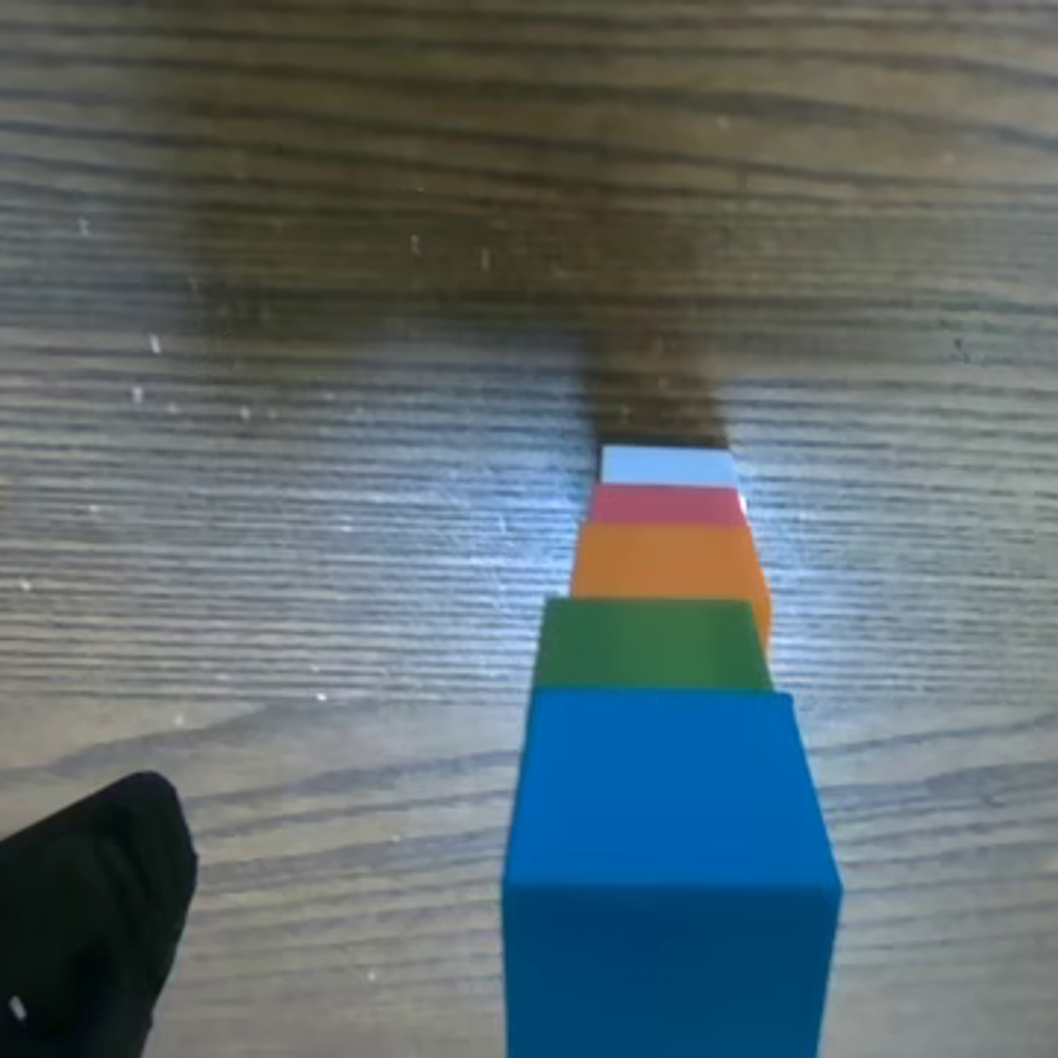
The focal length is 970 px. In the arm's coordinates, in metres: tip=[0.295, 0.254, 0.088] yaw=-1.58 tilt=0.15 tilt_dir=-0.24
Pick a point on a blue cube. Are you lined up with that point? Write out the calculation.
Blue cube: pixel (668, 880)
Going straight down, the gripper lands at: (656, 834)
Offset right in the picture: about 0.000 m
Offset up in the picture: about 0.008 m (measured parallel to the ground, though from here the point appears below the landing spot)
Picture right, in the arm's axes = (cos(yaw), sin(yaw)) = (cos(-1.58), sin(-1.58)) = (-0.009, -1.000)
Picture up, in the arm's axes = (-sin(yaw), cos(yaw)) = (1.000, -0.009)
Move = offset right * picture right + offset up * picture up = 0.000 * (-0.009, -1.000) + 0.008 * (1.000, -0.009) = (0.008, 0.000) m
New position = tip + move = (0.295, 0.254) + (0.008, 0.000) = (0.303, 0.254) m
Distance to move = sqrt(0.008^2 + 0.000^2) = 0.008 m
Lined up (within 0.02 m)? 0.008 < 0.02, so yes
